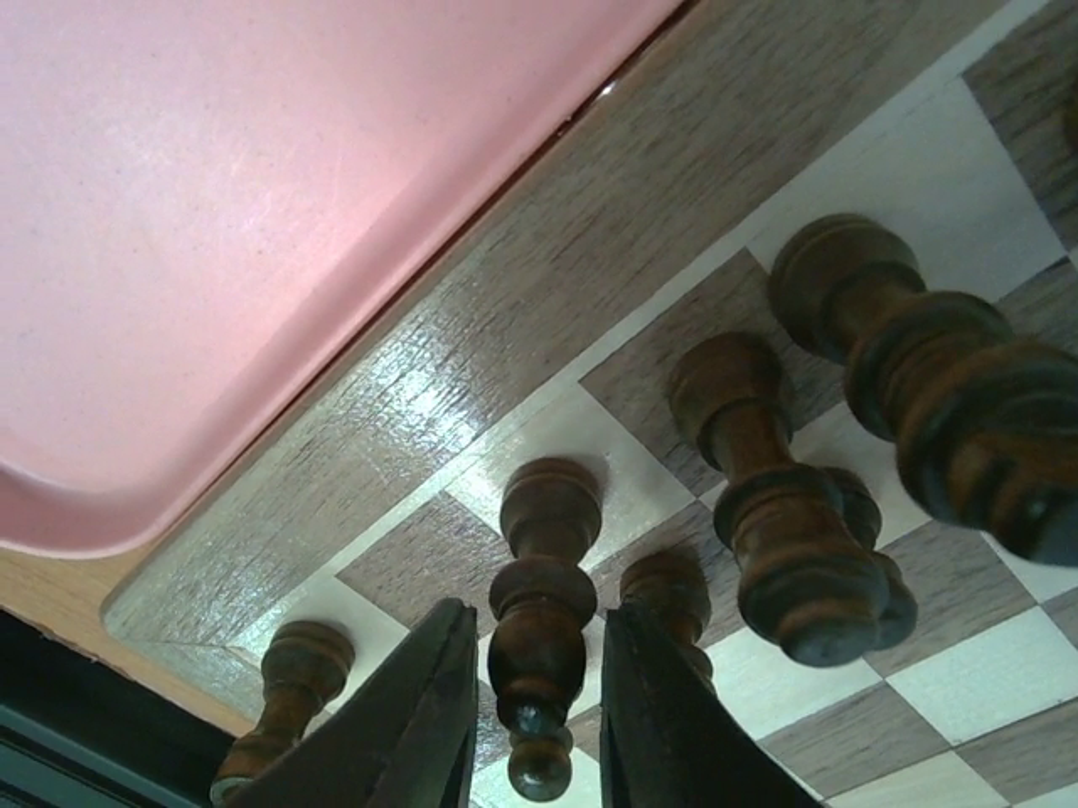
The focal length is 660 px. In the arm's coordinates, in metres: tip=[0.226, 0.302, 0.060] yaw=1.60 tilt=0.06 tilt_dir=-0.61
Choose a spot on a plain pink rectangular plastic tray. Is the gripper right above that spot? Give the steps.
Plain pink rectangular plastic tray: pixel (229, 175)
Spot straight below the gripper: (547, 636)
Offset right in the image ≈ -0.055 m
Offset up in the image ≈ 0.057 m
Image right, in the arm's axes = (cos(yaw), sin(yaw)) = (cos(1.60), sin(1.60)) = (-0.029, 1.000)
Image up, in the arm's axes = (-sin(yaw), cos(yaw)) = (-1.000, -0.029)
Move = offset right · image right + offset up · image up = -0.055 · (-0.029, 1.000) + 0.057 · (-1.000, -0.029) = (-0.055, -0.057) m
Goal = tip + move = (0.226, 0.302) + (-0.055, -0.057) = (0.171, 0.245) m
Length of the move = √((-0.055)² + (-0.057)²) = 0.079 m
Lined up (within 0.02 m)? 0.079 ≥ 0.02, so no
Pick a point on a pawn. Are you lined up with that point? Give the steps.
Pawn: pixel (309, 657)
Spot straight below the gripper: (547, 636)
Offset right in the image ≈ -0.046 m
Offset up in the image ≈ -0.028 m
Image right, in the arm's axes = (cos(yaw), sin(yaw)) = (cos(1.60), sin(1.60)) = (-0.029, 1.000)
Image up, in the arm's axes = (-sin(yaw), cos(yaw)) = (-1.000, -0.029)
Move = offset right · image right + offset up · image up = -0.046 · (-0.029, 1.000) + (-0.028) · (-1.000, -0.029) = (0.029, -0.045) m
Goal = tip + move = (0.226, 0.302) + (0.029, -0.045) = (0.255, 0.257) m
Length of the move = √(0.029² + (-0.045)²) = 0.054 m
Lined up (within 0.02 m)? 0.054 ≥ 0.02, so no
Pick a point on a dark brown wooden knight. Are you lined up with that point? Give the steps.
Dark brown wooden knight: pixel (974, 403)
Spot straight below the gripper: (547, 636)
Offset right in the image ≈ 0.034 m
Offset up in the image ≈ 0.051 m
Image right, in the arm's axes = (cos(yaw), sin(yaw)) = (cos(1.60), sin(1.60)) = (-0.029, 1.000)
Image up, in the arm's axes = (-sin(yaw), cos(yaw)) = (-1.000, -0.029)
Move = offset right · image right + offset up · image up = 0.034 · (-0.029, 1.000) + 0.051 · (-1.000, -0.029) = (-0.052, 0.033) m
Goal = tip + move = (0.226, 0.302) + (-0.052, 0.033) = (0.174, 0.335) m
Length of the move = √((-0.052)² + 0.033²) = 0.062 m
Lined up (within 0.02 m)? 0.062 ≥ 0.02, so no
